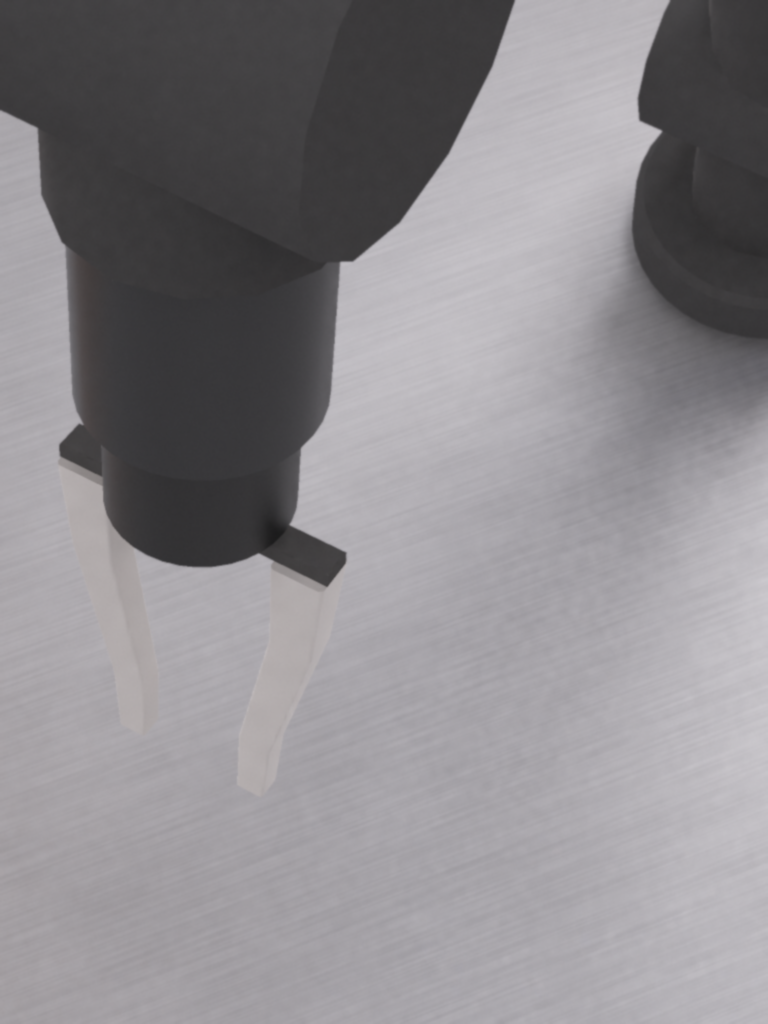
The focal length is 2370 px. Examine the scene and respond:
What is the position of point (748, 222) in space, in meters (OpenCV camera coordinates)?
(0.182, -0.144, 1.178)

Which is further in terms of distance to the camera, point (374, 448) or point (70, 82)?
point (374, 448)

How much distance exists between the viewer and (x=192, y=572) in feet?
3.821

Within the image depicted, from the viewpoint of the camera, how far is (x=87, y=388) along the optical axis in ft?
2.013

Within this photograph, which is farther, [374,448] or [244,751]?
[374,448]

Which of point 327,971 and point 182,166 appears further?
point 327,971

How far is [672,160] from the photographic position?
4.036 ft

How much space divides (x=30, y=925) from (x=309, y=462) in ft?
0.888

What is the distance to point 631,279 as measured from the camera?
48.74 inches

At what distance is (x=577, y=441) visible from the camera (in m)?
1.193

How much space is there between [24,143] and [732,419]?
0.414 meters

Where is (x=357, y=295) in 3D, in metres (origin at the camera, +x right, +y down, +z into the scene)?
(-0.014, -0.113, 1.238)

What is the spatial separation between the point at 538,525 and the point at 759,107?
231mm

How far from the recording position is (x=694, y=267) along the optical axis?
3.933 feet

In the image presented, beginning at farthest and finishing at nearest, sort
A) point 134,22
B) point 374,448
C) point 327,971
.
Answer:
point 374,448 → point 327,971 → point 134,22

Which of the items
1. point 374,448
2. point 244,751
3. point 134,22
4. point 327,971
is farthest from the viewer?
point 374,448

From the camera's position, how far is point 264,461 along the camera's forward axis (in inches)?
24.38

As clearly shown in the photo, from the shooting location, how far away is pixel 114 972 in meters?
1.070

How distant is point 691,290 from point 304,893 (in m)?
0.365

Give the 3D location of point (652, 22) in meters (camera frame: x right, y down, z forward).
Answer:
(0.150, -0.273, 1.318)

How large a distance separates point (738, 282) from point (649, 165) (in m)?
0.084

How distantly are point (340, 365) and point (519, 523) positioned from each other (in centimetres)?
12.9

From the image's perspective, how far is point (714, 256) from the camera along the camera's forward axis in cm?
120.1
